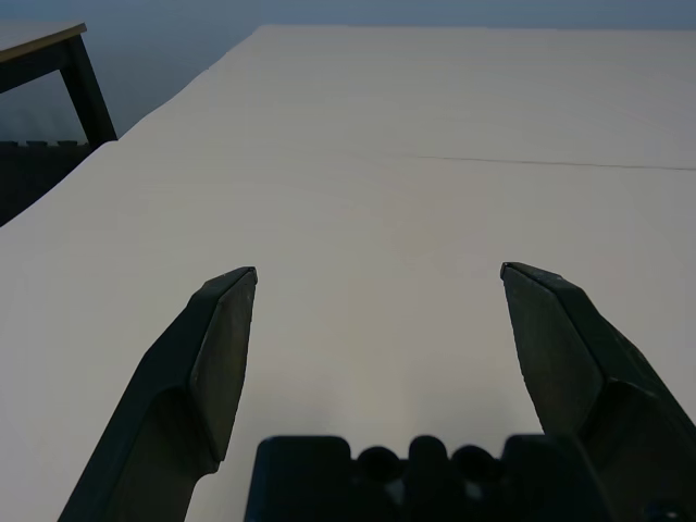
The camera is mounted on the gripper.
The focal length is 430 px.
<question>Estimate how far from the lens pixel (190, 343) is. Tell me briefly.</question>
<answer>Looking through the camera, pixel (190, 343) is about 84mm away.</answer>
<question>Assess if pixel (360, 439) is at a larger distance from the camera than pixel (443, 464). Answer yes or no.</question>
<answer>Yes.</answer>
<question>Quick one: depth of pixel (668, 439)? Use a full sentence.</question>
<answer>The distance from the camera to pixel (668, 439) comes out to 67mm.</answer>
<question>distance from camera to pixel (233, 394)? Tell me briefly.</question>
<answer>Measured from the camera, pixel (233, 394) is 100mm away.</answer>
